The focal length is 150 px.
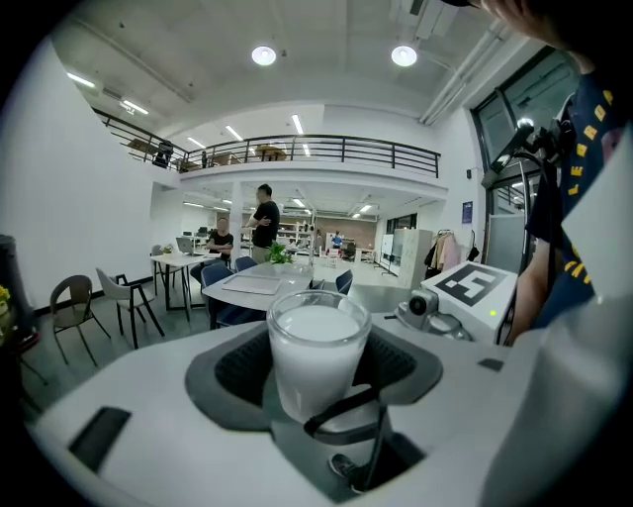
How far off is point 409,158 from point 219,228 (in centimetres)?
473.7

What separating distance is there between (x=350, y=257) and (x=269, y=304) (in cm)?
633.6

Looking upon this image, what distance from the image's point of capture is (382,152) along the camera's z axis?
3267 mm

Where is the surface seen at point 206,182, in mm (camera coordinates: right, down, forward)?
(-3257, -1983, 3602)

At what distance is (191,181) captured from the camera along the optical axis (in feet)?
12.02

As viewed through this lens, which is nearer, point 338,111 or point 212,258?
point 212,258

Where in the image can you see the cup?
(311, 355)

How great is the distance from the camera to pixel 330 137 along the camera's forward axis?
10.822ft

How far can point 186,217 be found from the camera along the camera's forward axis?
5.96 metres

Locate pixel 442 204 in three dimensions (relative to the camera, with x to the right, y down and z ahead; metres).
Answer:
(3.327, -1.187, 3.133)

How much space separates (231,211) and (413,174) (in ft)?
15.42

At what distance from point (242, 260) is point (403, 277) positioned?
451.5 centimetres

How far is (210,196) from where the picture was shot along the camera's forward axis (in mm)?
5219

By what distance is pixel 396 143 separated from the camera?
314.6 cm

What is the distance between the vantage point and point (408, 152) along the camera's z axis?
318.2 centimetres

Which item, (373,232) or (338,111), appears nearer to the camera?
(338,111)

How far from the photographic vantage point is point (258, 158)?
3.75 m

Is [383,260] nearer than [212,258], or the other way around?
[212,258]
